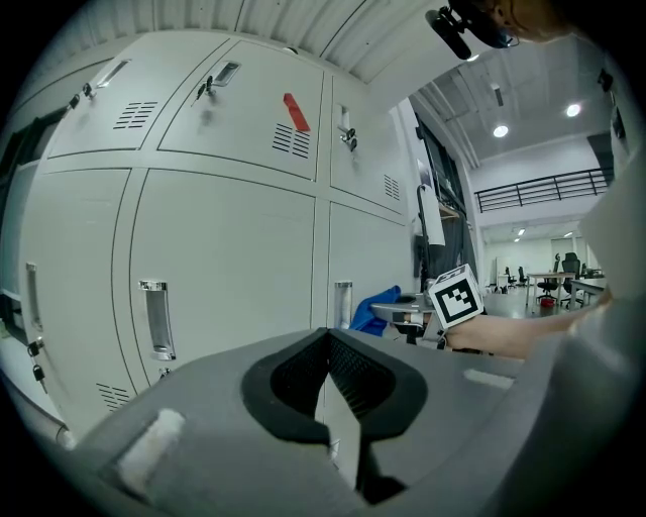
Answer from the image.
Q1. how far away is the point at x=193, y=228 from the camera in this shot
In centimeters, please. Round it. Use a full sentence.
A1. Along the camera's viewing axis, the point at x=193, y=228 is 15 cm out.

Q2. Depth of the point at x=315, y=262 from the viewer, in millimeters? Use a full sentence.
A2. In camera coordinates, the point at x=315, y=262 has a depth of 246 mm.

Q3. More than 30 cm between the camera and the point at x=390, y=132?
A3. Yes.

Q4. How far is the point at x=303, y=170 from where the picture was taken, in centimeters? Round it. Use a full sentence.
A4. The estimated depth of the point at x=303, y=170 from the camera is 24 cm.

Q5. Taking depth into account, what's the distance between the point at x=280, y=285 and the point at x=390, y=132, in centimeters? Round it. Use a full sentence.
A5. The 3D distance between the point at x=280, y=285 and the point at x=390, y=132 comes to 59 cm.

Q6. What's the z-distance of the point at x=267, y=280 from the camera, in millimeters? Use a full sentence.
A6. Relative to the camera, the point at x=267, y=280 sits at a depth of 204 mm.

